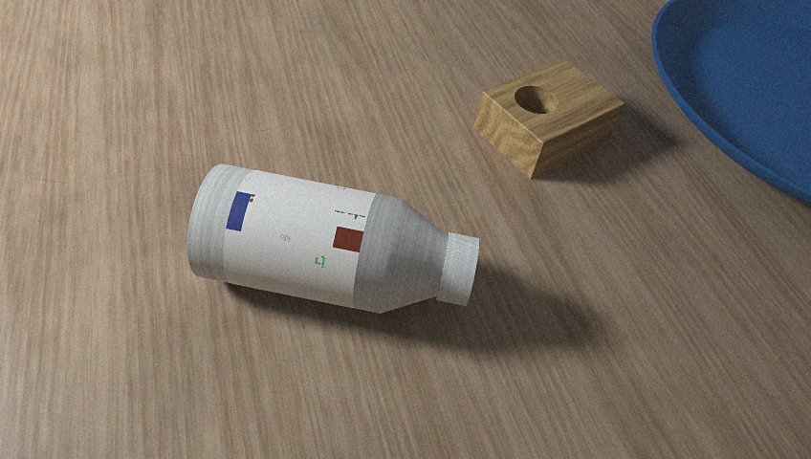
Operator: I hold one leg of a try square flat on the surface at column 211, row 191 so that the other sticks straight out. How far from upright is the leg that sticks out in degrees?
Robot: 10 degrees.
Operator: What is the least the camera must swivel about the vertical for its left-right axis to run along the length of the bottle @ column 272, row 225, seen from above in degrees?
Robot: 10 degrees.
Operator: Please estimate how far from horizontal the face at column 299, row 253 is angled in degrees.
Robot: 51 degrees.
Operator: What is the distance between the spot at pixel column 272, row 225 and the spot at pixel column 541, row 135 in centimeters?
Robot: 16 centimetres.
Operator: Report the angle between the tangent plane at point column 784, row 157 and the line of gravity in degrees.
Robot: 90 degrees.
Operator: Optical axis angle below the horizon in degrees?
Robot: 50 degrees.
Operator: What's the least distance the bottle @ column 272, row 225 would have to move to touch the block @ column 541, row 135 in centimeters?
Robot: 8 centimetres.
